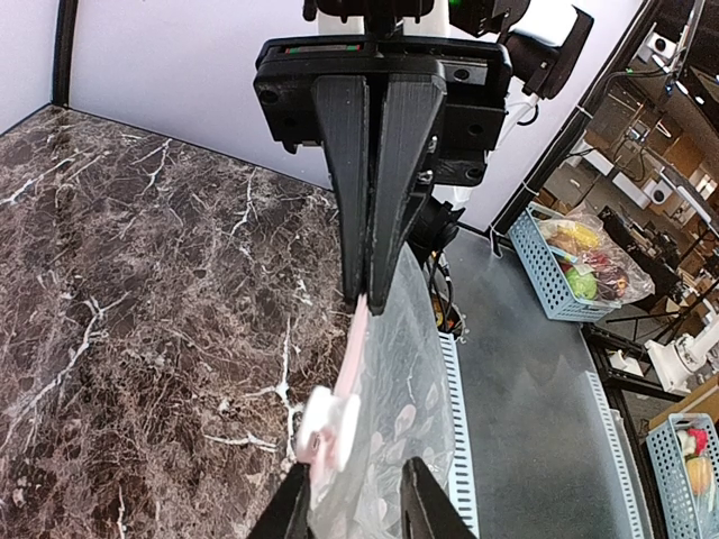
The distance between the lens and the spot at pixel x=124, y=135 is 58.2 cm.
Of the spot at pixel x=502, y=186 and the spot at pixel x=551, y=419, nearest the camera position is the spot at pixel x=551, y=419.
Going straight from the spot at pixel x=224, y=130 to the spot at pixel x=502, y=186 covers 57.7 cm.
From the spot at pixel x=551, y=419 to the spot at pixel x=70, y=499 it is 62.2 cm.
